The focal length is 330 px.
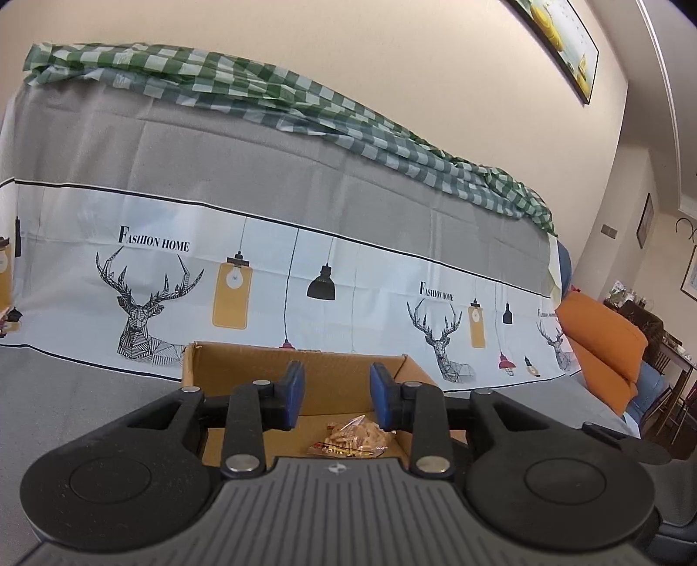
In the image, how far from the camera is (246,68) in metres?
0.549

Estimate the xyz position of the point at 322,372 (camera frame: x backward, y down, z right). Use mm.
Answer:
(-366, 92, -20)

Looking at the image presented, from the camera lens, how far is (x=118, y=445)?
0.056 m

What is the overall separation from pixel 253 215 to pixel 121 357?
0.320 metres

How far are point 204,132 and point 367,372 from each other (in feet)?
1.498

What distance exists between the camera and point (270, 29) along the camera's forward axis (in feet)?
1.780

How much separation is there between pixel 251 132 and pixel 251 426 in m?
0.542

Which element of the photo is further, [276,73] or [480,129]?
[480,129]

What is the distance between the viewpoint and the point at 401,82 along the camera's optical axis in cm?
72.6

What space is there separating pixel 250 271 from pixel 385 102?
56.6cm

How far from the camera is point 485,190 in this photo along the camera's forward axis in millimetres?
828

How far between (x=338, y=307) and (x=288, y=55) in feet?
1.919

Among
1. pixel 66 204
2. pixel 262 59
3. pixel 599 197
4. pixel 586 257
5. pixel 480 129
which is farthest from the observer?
pixel 586 257

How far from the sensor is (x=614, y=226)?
2136 millimetres

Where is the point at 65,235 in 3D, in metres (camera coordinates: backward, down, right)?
(-0.377, -0.091, -0.440)

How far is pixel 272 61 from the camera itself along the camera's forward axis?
0.585m

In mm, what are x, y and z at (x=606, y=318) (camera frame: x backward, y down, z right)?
(-973, 106, 1074)

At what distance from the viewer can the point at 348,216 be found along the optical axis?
0.625 meters

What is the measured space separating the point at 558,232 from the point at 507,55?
3.039 feet

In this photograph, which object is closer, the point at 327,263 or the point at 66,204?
the point at 66,204

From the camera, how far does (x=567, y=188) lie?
1267mm

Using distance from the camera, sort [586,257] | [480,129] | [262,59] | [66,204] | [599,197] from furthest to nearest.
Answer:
1. [586,257]
2. [599,197]
3. [480,129]
4. [262,59]
5. [66,204]

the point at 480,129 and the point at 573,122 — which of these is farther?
the point at 573,122
